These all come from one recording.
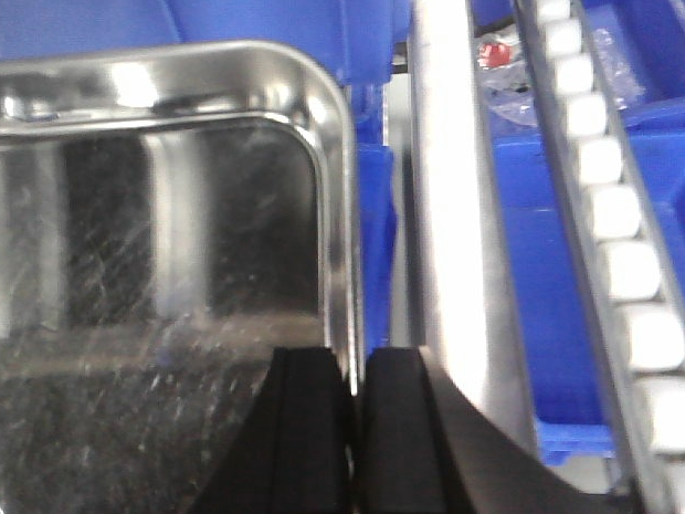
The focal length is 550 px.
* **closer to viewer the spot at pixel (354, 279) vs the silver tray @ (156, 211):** the spot at pixel (354, 279)
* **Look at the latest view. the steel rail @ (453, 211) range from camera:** 26.3 cm
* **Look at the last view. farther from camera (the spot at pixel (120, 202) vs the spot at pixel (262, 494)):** the spot at pixel (120, 202)
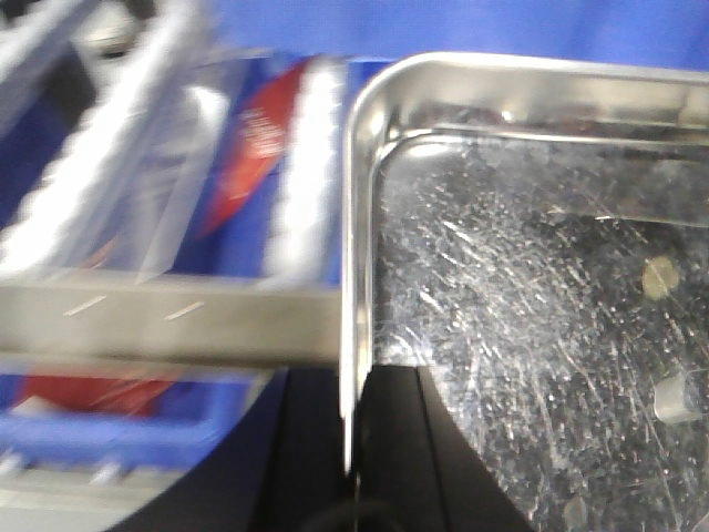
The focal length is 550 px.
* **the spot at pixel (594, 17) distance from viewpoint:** 40.6 cm
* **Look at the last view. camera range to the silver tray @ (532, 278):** 20.1 cm
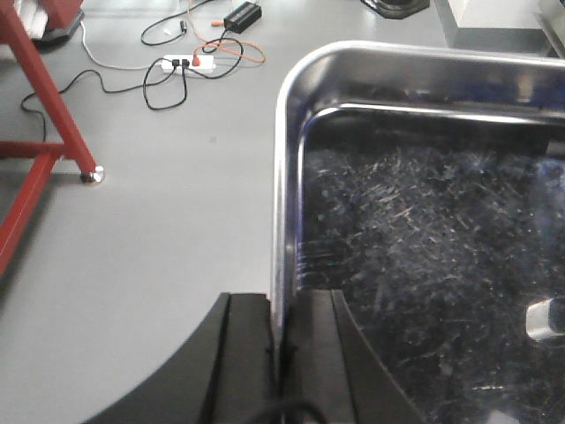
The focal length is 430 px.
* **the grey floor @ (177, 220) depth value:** 139.0 cm
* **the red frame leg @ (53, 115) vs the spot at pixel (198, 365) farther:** the red frame leg @ (53, 115)
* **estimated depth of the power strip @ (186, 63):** 214.5 cm
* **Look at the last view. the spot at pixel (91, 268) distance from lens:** 128.3 cm
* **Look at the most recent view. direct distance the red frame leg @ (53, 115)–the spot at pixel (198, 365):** 152.9 cm
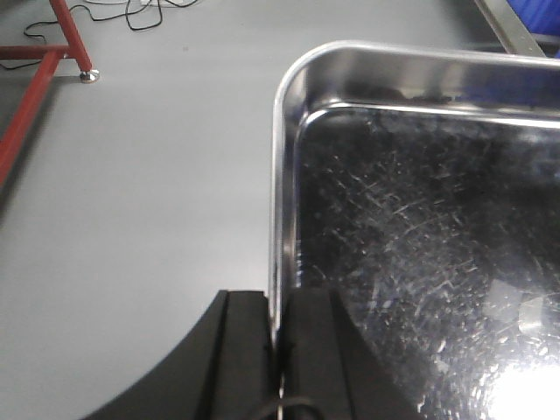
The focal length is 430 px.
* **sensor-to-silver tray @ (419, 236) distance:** 19.9 cm
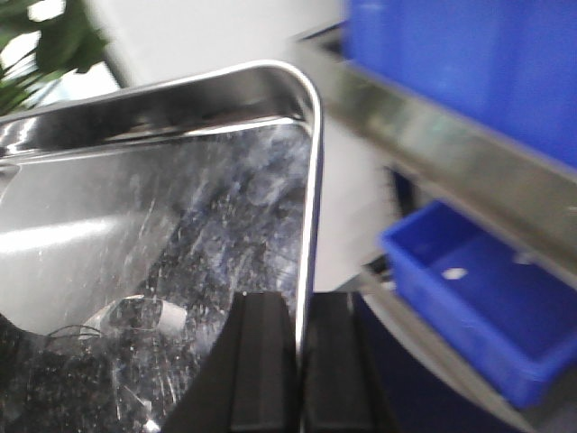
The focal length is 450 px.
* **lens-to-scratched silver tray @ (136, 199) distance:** 22.0 cm
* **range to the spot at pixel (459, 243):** 93.9 cm
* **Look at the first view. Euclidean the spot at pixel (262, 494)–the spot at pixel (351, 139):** 14.6 cm
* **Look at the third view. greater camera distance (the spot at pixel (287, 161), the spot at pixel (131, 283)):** the spot at pixel (131, 283)
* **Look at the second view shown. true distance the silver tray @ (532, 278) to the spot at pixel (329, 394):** 12.5 cm
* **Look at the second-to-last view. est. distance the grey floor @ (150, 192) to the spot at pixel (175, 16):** 74.9 cm
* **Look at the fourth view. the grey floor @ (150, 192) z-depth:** 108.3 cm
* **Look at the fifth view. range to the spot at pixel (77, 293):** 20.8 cm
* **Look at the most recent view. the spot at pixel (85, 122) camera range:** 26.0 cm
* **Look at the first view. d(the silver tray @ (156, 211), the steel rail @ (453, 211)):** 13.4 cm
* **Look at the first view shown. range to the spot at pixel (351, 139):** 20.2 cm
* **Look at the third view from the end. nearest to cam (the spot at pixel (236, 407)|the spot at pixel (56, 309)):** the spot at pixel (236, 407)
